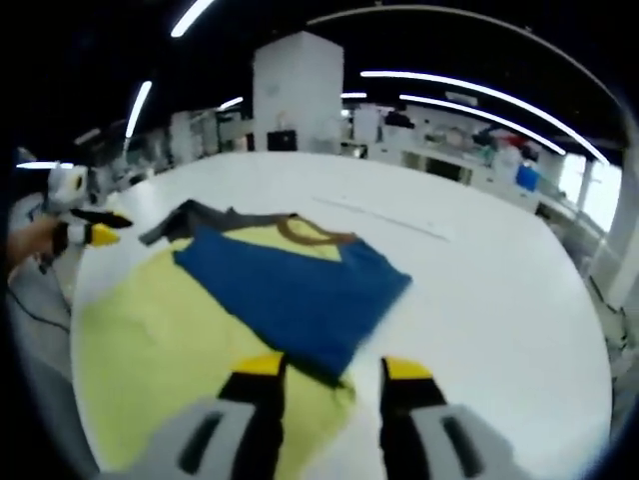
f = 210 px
Compare the spot at (452, 303) with the spot at (330, 385): which one is closer to the camera?
[A] the spot at (452, 303)
[B] the spot at (330, 385)
[B] the spot at (330, 385)
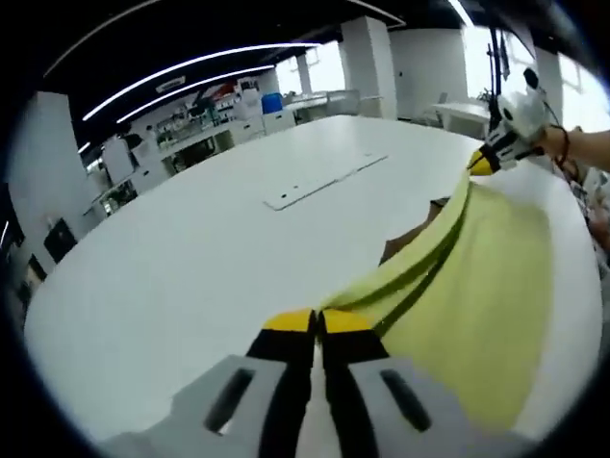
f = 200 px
Compare the spot at (322, 380) with the spot at (439, 282): which one is closer to the camera?
[A] the spot at (322, 380)
[B] the spot at (439, 282)
[A] the spot at (322, 380)
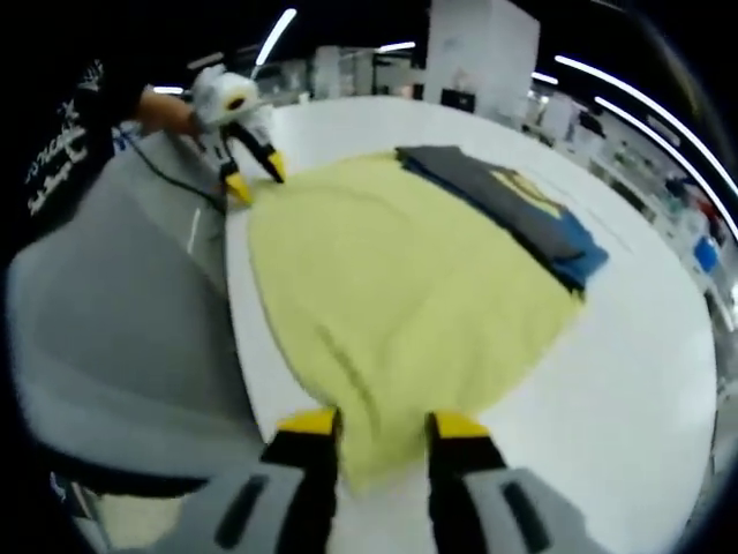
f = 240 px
Compare the spot at (397, 208) with the spot at (251, 252): which one is closer to the camera?
[A] the spot at (251, 252)
[B] the spot at (397, 208)
[A] the spot at (251, 252)
